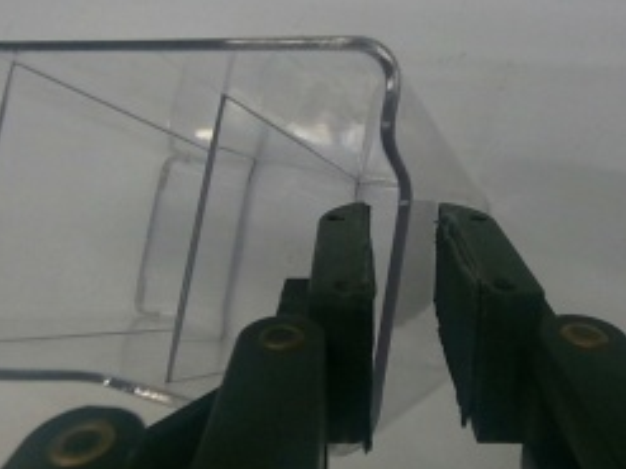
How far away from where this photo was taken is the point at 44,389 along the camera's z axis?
0.749ft

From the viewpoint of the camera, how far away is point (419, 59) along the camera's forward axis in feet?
0.580

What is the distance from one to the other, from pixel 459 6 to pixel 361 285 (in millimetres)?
130

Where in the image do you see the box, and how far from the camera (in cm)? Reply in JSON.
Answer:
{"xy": [107, 196], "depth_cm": 22.5}

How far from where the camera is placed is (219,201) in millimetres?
201

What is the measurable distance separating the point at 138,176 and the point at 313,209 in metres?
0.077

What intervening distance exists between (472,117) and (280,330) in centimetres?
11.7

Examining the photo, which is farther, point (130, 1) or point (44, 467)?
point (130, 1)

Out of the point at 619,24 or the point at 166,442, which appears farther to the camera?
the point at 619,24

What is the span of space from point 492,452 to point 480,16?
5.21 inches

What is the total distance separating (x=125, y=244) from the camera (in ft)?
0.719

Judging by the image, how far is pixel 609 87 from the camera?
0.496 ft

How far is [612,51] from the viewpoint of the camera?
152 millimetres

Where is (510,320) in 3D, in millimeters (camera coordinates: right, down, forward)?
(28, 12, 75)

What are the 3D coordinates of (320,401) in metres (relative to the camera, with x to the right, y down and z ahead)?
(0.001, 0.019, 0.062)

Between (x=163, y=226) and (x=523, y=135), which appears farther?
(x=163, y=226)

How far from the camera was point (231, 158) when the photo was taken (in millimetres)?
201

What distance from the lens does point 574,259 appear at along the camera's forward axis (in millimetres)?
151
